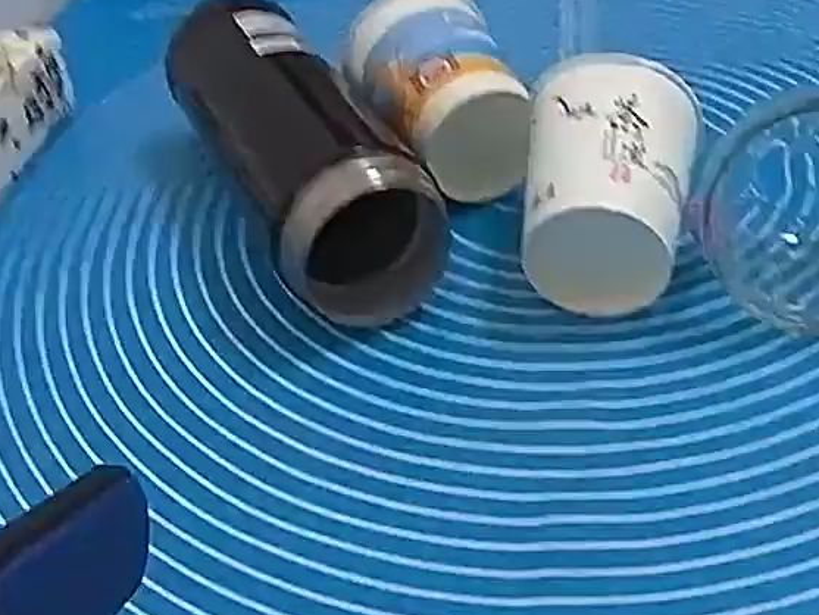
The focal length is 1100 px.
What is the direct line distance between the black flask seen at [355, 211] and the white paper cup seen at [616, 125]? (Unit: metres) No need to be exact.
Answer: roughly 0.10m
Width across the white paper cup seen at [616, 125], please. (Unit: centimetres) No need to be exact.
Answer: About 6cm, judging by the image.
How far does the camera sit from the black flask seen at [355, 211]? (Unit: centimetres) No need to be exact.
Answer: Its depth is about 39cm.
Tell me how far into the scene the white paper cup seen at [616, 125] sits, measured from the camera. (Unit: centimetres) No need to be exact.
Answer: That's 38cm.
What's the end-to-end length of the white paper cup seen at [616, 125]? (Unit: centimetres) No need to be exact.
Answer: around 10cm
